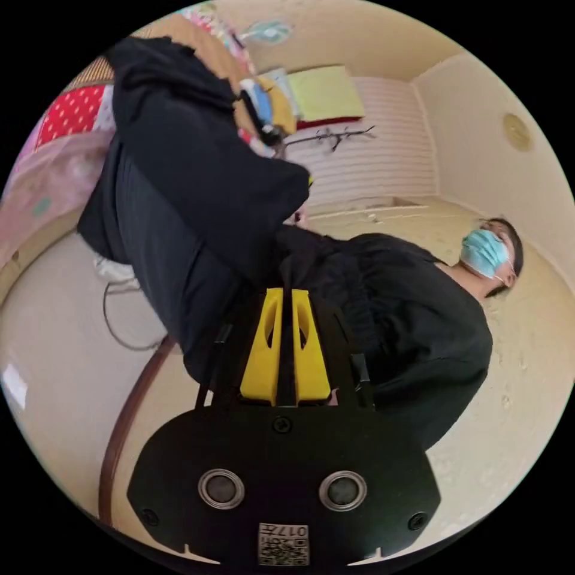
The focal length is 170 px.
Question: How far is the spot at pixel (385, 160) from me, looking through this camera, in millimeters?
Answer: 2094 millimeters.

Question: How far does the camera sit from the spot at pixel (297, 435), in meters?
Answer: 0.043 meters.

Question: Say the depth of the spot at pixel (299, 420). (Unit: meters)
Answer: 0.048 meters.

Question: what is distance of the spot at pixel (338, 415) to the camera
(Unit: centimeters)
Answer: 4.9 centimeters.

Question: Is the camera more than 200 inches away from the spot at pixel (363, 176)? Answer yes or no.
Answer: No.

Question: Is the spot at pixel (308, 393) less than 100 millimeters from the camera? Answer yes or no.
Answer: Yes.

